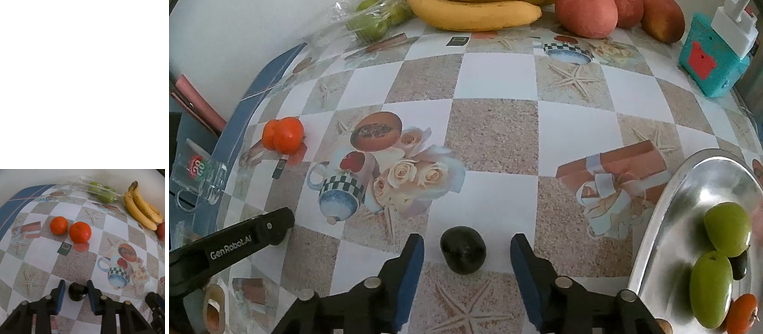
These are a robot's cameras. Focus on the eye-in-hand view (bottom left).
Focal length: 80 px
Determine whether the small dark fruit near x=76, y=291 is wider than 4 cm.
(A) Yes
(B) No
B
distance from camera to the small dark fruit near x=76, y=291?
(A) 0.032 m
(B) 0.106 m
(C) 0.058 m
B
